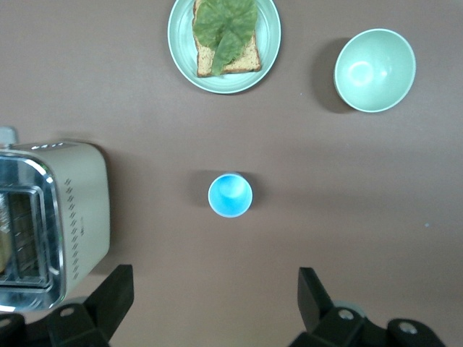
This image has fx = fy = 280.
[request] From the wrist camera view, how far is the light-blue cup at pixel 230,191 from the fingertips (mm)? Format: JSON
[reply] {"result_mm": 407}
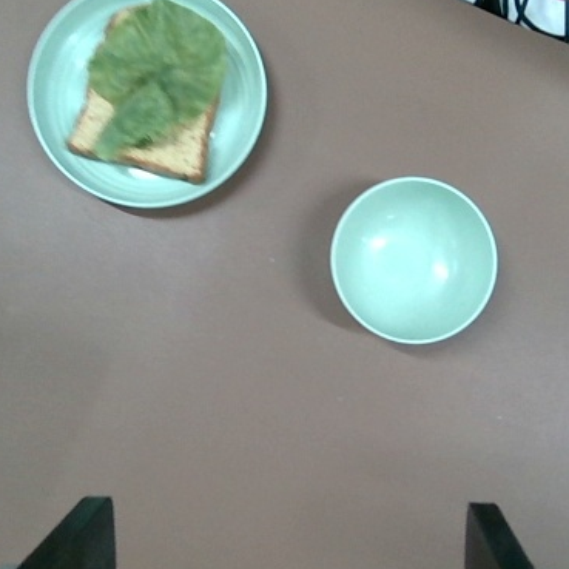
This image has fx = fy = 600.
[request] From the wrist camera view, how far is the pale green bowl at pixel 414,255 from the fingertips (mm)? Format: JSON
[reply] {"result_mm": 387}
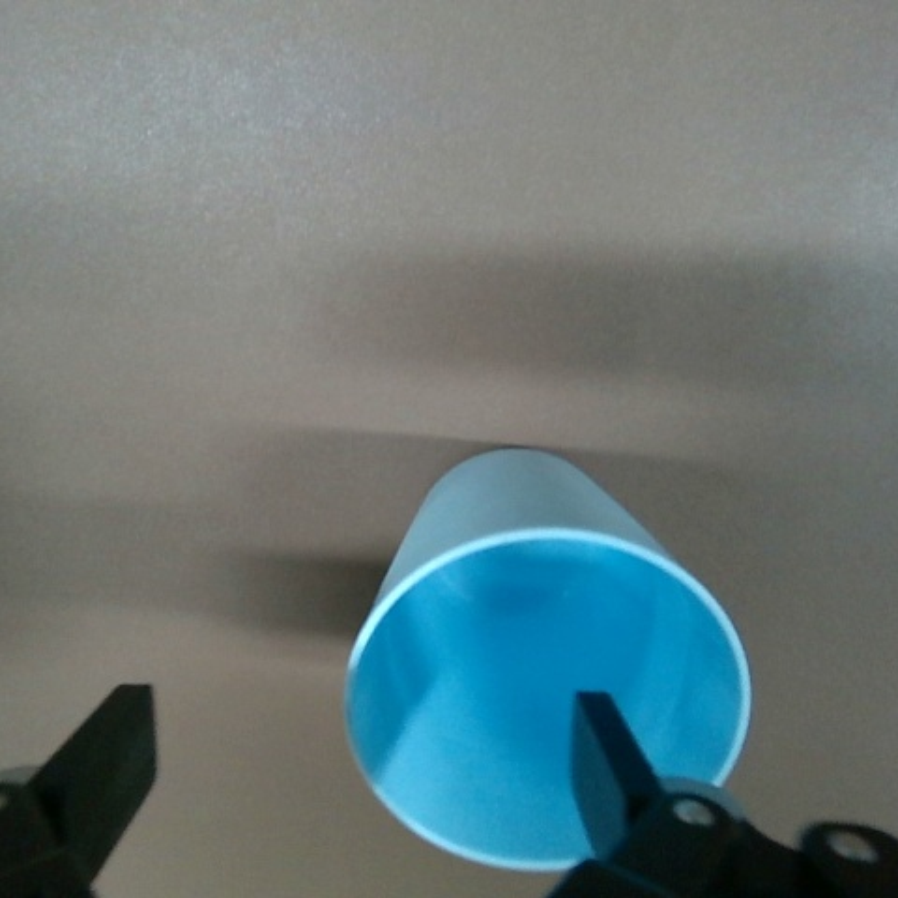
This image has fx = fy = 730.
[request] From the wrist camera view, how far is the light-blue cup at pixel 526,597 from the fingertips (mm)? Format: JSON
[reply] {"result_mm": 77}
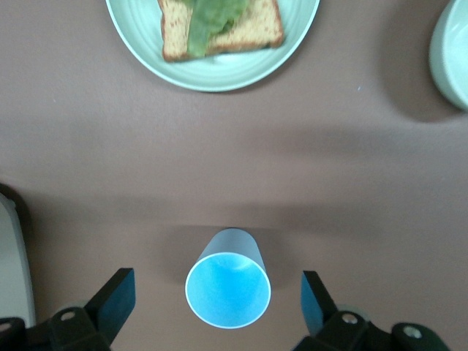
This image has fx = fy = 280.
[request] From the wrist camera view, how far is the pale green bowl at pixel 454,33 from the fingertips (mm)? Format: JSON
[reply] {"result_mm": 303}
